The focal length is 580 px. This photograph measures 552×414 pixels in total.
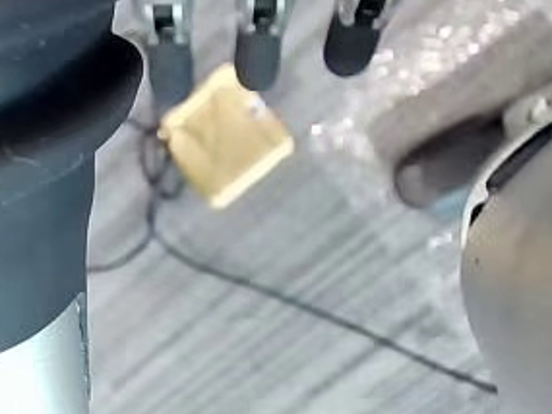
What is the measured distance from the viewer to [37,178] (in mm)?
61

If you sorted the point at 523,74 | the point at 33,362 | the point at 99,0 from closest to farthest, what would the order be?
the point at 99,0 → the point at 33,362 → the point at 523,74

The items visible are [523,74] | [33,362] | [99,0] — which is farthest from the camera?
[523,74]

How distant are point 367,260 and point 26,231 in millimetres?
576

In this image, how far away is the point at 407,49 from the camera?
0.593 meters

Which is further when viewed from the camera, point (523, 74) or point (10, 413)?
point (523, 74)

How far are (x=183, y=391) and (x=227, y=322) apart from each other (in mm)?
100

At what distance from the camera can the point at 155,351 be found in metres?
0.684

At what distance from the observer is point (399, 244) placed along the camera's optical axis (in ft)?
2.044

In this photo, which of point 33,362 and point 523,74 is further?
point 523,74

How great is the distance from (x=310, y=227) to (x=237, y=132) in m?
0.130

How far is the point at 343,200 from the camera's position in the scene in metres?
0.624

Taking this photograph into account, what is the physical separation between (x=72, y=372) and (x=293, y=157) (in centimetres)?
53.7

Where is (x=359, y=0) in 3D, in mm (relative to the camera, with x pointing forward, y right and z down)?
(153, 22, -55)

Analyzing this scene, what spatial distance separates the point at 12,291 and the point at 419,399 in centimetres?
62.8

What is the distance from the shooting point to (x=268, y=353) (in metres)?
0.663

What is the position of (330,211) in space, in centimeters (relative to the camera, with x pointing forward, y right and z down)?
(62.9, 5.7, 0.4)

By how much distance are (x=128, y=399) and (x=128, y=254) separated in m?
0.172

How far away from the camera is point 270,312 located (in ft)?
2.150

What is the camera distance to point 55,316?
0.084 m

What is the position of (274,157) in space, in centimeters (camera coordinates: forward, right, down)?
(63.2, -0.3, -5.4)

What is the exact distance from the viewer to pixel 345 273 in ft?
2.085

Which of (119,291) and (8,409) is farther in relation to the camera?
(119,291)
